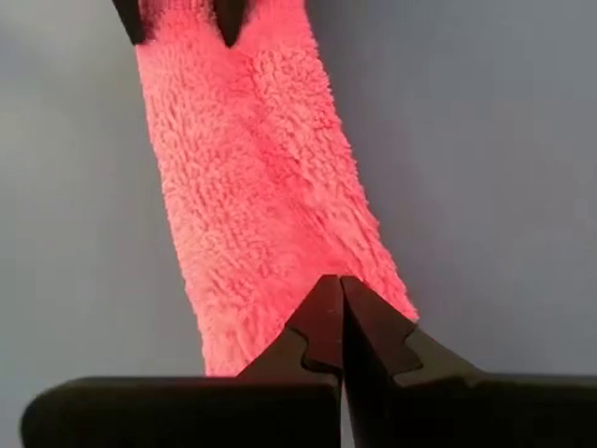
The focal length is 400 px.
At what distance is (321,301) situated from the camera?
0.280 feet

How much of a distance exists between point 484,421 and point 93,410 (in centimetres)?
3.5

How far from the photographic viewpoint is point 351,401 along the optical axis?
86 mm

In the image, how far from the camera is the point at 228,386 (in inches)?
1.37

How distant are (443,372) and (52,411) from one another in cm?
4.9

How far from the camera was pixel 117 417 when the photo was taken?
0.112 feet

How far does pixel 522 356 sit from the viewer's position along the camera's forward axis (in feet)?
0.469

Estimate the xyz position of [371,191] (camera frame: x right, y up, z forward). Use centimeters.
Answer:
(3.3, 1.5, 18.1)

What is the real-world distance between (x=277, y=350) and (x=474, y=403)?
0.110 ft

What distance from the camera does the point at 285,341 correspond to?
0.068 meters

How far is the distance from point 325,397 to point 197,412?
11 millimetres

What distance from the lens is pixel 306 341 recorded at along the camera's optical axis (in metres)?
0.068

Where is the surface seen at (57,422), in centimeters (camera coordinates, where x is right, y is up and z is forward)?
(-2.1, -1.7, 3.4)

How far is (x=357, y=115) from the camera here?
192 mm

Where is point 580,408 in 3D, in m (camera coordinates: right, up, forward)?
(0.024, -0.016, 0.034)

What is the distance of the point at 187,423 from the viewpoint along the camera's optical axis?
0.112ft
